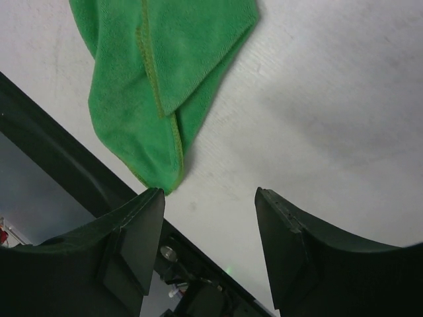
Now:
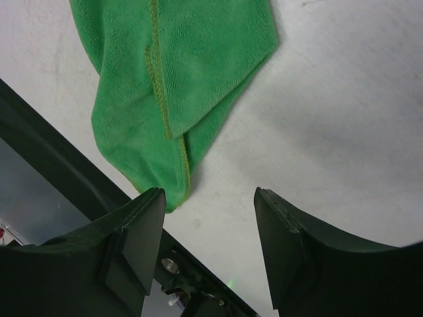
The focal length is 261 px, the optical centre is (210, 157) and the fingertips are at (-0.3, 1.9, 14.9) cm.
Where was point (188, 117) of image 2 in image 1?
[177, 91]
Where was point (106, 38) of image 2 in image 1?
[101, 23]
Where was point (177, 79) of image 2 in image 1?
[166, 55]
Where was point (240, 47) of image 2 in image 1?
[222, 20]
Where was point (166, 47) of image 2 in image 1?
[155, 25]
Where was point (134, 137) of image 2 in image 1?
[130, 121]
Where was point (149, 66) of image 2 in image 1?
[139, 44]
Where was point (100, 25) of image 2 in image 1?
[95, 12]
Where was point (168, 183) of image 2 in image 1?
[162, 164]
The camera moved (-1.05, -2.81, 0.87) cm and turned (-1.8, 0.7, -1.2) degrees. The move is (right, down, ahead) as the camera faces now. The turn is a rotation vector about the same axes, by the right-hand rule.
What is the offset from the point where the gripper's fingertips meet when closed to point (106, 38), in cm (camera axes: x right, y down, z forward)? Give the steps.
In image 1: (101, 23)
Lens distortion: small
With the camera's turn undone = (101, 23) rotated by (1.8, -0.7, 1.2) degrees = (98, 9)
Shift in y = 9 - 38 = -29 px
Pixels from centre = 9 - 157 = -148 px
Depth = (focal length * move down - pixels from centre * move ahead) / shift = (261 * (-2.81) - (-148) * 0.87) / (-29) = (-733.41 - (-128.76)) / (-29) = -604.65 / (-29) = 20.8 cm
Right of the camera = (x - centre x) * depth / focal length = (106 - 210) * 20.8 / 261 = -8.3 cm
Down from the camera = (y - centre y) * depth / focal length = (38 - 157) * 20.8 / 261 = -9.5 cm
From the fingertips = (right, down, depth) - fingertips = (-8.3, -9.5, 20.8) - (-0.3, 1.9, 14.9) = (-8.0, -11.4, 5.9) cm
Would closing now pinch that exact spot? no
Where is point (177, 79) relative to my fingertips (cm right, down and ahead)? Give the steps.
In image 1: (166, 55)
Lens distortion: small
With the camera's turn undone = (166, 55) rotated by (1.8, -0.7, 1.2) degrees = (164, 44)
Shift in y = 44 - 79 = -35 px
Pixels from centre = 44 - 157 = -113 px
Depth = (focal length * move down - pixels from centre * move ahead) / shift = (261 * (-2.81) - (-113) * 0.87) / (-35) = (-733.41 - (-98.31)) / (-35) = -635.1 / (-35) = 18.1 cm
Right of the camera = (x - centre x) * depth / focal length = (177 - 210) * 18.1 / 261 = -2.3 cm
Down from the camera = (y - centre y) * depth / focal length = (79 - 157) * 18.1 / 261 = -5.4 cm
From the fingertips = (right, down, depth) - fingertips = (-2.3, -5.4, 18.1) - (-0.3, 1.9, 14.9) = (-2.0, -7.3, 3.2) cm
Would closing now pinch that exact spot? no
